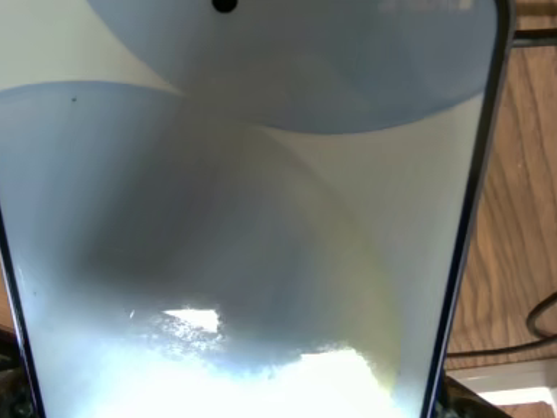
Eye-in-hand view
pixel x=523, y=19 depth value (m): 0.149
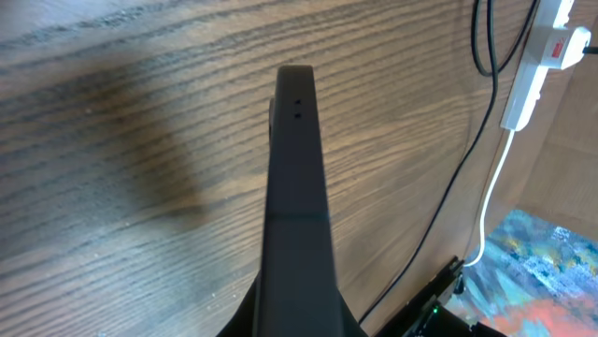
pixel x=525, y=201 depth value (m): 0.868
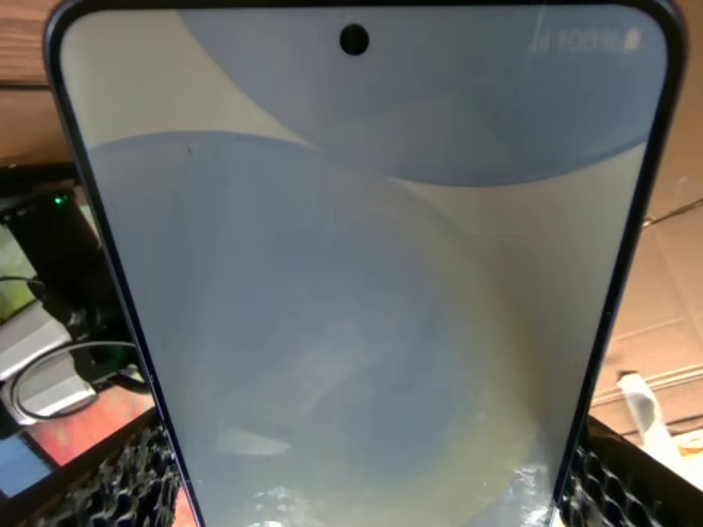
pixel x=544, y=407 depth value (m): 0.081
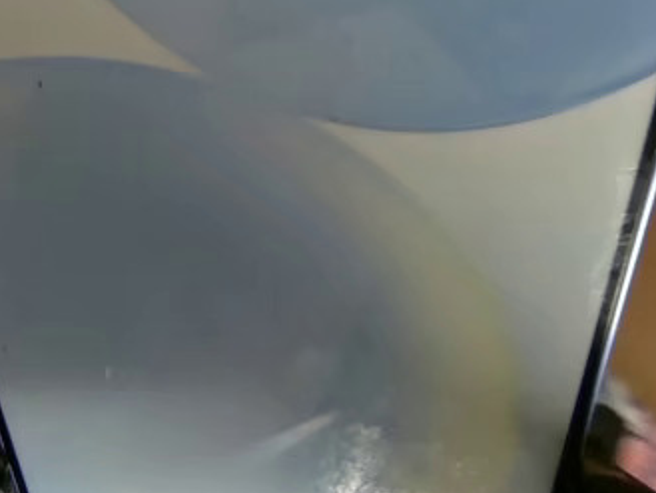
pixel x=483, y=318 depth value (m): 0.078
